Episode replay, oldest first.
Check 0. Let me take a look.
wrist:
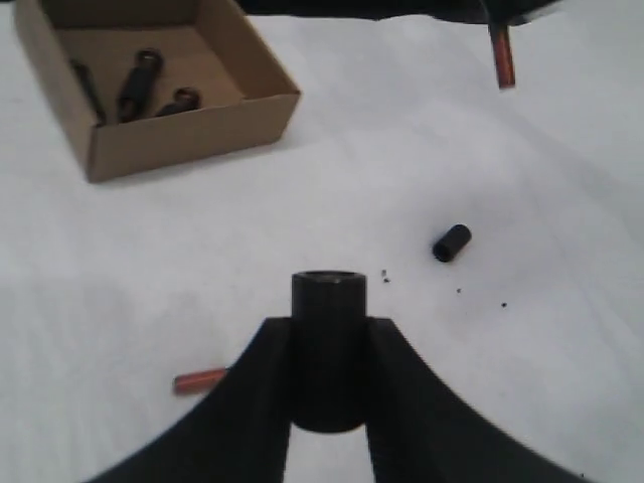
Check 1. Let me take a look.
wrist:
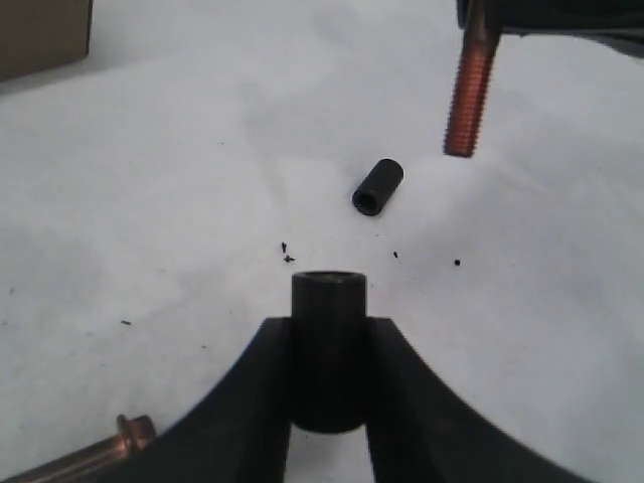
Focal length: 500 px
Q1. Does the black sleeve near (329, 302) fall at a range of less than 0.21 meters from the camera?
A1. Yes.

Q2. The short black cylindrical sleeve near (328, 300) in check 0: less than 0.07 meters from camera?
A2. No.

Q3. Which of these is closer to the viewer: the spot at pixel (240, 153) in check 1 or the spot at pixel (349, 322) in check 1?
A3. The spot at pixel (349, 322) in check 1 is in front.

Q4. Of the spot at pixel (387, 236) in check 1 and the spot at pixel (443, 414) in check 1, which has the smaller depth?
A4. The spot at pixel (443, 414) in check 1, by the look of it.

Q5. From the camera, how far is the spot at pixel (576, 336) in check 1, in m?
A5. Its depth is about 0.281 meters.

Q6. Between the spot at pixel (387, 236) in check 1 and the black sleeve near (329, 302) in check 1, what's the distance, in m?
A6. 0.163 meters or so.

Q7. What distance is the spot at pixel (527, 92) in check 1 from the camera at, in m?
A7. 0.420 meters or so.

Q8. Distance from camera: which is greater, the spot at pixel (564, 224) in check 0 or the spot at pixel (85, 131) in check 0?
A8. The spot at pixel (564, 224) in check 0 lies farther out.

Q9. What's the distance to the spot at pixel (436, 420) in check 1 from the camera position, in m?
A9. Looks like 0.075 meters.

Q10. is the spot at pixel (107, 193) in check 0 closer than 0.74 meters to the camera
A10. Yes.

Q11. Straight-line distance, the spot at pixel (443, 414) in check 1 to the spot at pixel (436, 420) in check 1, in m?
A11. Straight line: 0.002 meters.

